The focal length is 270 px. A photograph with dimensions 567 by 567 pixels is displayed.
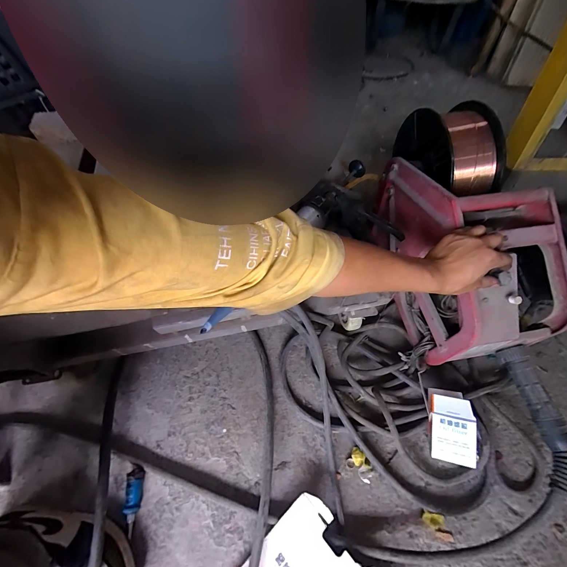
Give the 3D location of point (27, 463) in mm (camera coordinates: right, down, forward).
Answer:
(-485, 342, 541)

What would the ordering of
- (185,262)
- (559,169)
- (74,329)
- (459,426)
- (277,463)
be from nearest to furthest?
1. (185,262)
2. (74,329)
3. (459,426)
4. (277,463)
5. (559,169)

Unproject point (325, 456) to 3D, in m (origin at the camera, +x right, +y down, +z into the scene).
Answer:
(0.086, 0.341, 0.545)

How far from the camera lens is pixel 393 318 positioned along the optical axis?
2.250 ft

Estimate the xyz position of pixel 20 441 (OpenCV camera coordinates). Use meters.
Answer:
(-0.513, 0.307, 0.555)

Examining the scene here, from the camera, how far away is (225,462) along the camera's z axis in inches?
21.20

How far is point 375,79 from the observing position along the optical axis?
1383mm

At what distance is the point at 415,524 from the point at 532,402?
0.302 meters

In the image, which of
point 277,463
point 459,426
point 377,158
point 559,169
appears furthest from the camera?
point 377,158

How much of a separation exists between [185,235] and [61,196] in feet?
0.214

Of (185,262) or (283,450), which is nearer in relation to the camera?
(185,262)

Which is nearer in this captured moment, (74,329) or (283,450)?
(74,329)

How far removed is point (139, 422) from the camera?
0.571 m

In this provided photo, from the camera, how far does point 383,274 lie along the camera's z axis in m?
0.309

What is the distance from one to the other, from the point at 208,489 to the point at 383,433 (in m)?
0.350

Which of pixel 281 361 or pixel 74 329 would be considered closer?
pixel 74 329

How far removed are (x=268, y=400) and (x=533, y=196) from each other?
0.613m

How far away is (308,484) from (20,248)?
580 mm

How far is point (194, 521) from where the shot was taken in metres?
0.499

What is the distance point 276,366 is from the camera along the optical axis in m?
0.633

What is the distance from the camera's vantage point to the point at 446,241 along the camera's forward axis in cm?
38.9

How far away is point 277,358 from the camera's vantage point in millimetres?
641

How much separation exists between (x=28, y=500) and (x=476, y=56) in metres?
2.228
